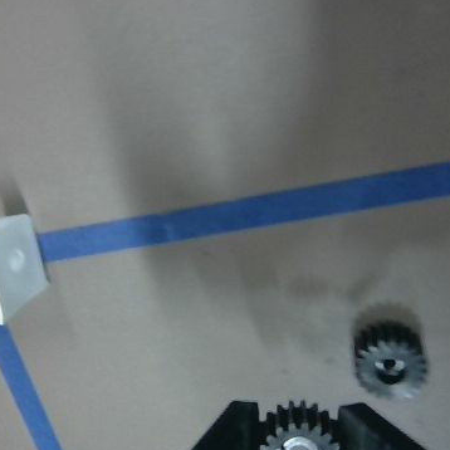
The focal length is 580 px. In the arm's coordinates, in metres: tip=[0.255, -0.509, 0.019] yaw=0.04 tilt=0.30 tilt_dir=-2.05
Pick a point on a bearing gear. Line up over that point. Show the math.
Bearing gear: pixel (389, 353)
Where the gripper would land: (302, 368)
Error right in the image: about 0.026 m
Error up in the image: about 0.009 m
Image right, in the arm's axes = (cos(yaw), sin(yaw)) = (cos(0.04), sin(0.04)) = (0.999, 0.040)
Image up, in the arm's axes = (-sin(yaw), cos(yaw)) = (-0.040, 0.999)
Move = error right * image right + error up * image up = 0.026 * (0.999, 0.040) + 0.009 * (-0.040, 0.999) = (0.026, 0.010) m
Goal = tip + move = (0.255, -0.509) + (0.026, 0.010) = (0.281, -0.499) m
Distance to move = sqrt(0.026^2 + 0.010^2) = 0.028 m
Lined up already (within 0.02 m)? 0.028 >= 0.02, so no
